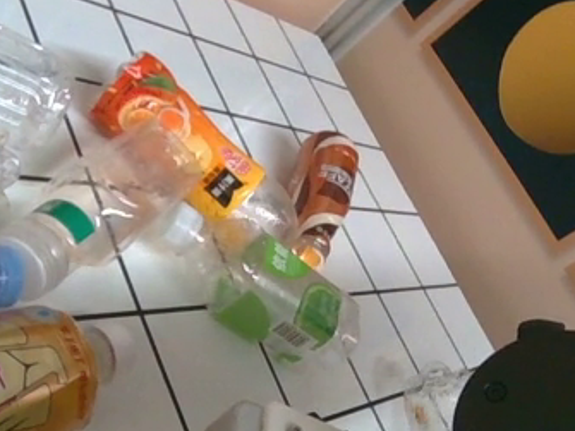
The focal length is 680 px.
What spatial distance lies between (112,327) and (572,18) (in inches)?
26.49

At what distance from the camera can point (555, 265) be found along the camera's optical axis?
816 mm

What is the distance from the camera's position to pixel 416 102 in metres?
0.932

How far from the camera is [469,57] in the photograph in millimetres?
891

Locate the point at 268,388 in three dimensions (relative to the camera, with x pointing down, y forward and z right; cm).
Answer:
(12.2, 47.3, -1.4)

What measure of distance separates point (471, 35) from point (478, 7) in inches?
1.34

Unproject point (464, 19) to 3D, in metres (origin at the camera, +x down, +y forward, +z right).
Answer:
(-0.250, 0.897, 0.226)

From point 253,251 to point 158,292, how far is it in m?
0.070

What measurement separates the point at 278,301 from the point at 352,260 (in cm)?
22.0

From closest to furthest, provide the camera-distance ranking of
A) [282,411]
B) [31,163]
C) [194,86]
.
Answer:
1. [282,411]
2. [31,163]
3. [194,86]

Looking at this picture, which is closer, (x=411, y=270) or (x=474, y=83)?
(x=411, y=270)

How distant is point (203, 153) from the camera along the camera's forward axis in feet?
1.586

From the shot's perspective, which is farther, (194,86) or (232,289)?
(194,86)

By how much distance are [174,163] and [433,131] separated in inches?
20.55

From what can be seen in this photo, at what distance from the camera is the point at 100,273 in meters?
0.421

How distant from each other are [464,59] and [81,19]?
51.6 centimetres

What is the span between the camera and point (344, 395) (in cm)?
53.1

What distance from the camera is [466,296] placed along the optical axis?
0.875m

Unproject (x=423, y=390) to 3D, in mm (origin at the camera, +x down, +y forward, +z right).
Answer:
(161, 622, 124)

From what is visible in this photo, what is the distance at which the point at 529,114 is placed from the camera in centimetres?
84.3

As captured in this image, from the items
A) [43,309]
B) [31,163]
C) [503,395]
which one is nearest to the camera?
[503,395]

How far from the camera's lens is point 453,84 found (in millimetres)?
902

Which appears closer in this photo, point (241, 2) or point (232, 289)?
point (232, 289)
